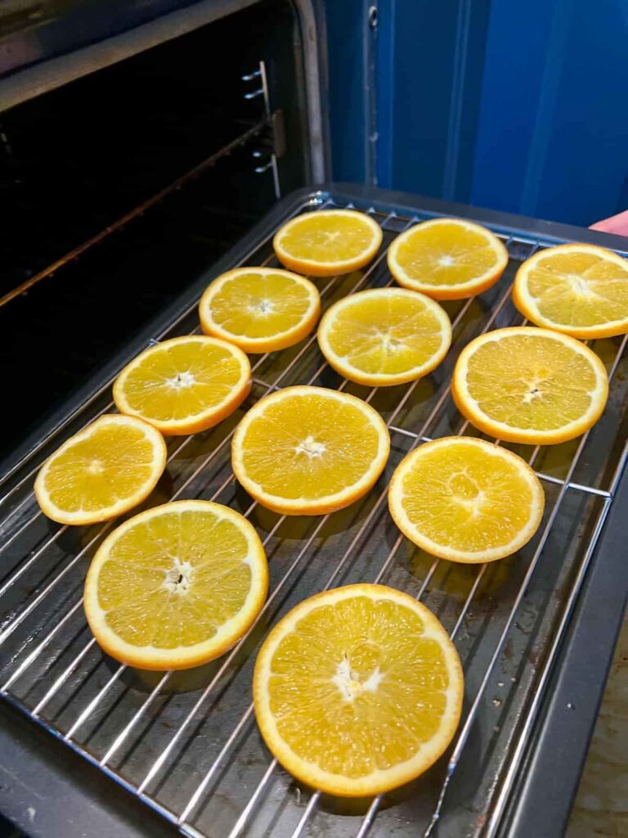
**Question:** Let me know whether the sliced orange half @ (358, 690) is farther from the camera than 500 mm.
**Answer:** No.

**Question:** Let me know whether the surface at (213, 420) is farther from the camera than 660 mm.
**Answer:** No.

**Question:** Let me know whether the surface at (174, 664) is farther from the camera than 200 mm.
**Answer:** Yes.

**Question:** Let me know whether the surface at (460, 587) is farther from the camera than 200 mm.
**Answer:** Yes.

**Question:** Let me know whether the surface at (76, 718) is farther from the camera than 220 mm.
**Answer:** Yes.

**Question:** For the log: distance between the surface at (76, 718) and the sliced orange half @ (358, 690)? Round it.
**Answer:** Approx. 10 cm.

